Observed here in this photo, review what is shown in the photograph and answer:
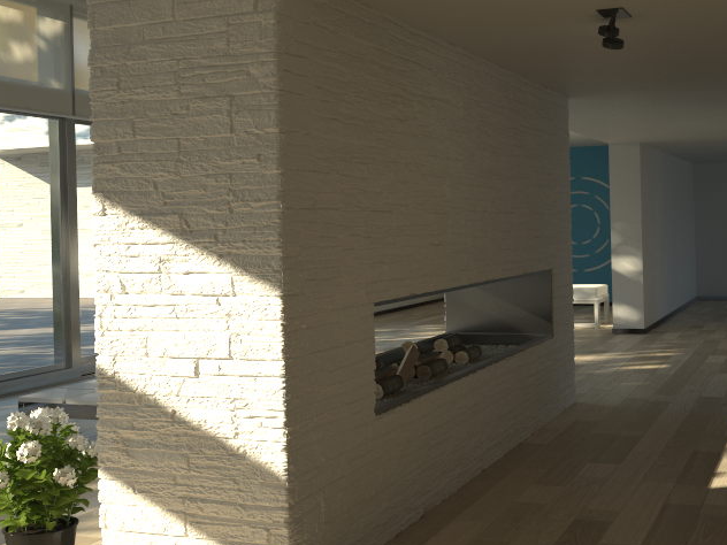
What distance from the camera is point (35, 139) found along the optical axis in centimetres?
795

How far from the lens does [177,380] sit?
10.7 feet

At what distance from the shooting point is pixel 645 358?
8.43 m

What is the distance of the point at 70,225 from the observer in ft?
27.1

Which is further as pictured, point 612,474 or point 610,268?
point 610,268

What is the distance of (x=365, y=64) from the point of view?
362cm

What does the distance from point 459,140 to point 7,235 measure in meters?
4.40

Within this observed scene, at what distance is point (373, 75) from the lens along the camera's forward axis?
145 inches

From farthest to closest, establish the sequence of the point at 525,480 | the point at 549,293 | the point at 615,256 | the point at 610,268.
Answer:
the point at 610,268, the point at 615,256, the point at 549,293, the point at 525,480

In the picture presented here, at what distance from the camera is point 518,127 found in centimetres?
537

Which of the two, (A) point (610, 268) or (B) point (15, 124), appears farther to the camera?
(A) point (610, 268)

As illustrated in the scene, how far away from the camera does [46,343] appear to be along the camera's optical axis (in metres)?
8.08

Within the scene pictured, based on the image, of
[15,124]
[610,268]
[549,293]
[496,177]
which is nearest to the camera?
[496,177]

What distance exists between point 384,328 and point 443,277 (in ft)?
24.3

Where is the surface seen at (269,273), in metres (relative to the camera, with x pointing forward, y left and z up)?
(3.11, 0.28, 0.00)

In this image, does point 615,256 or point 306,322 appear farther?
point 615,256

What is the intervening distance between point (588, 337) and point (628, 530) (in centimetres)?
644

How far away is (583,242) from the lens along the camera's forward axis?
13.9 metres

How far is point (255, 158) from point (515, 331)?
3345 mm

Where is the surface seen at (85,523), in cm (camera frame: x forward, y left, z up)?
(422, 110, -100)

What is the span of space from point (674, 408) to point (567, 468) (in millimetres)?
1665

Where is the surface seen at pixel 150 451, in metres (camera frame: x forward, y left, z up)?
(3.33, 0.67, -0.56)

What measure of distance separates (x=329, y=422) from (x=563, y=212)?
330 cm
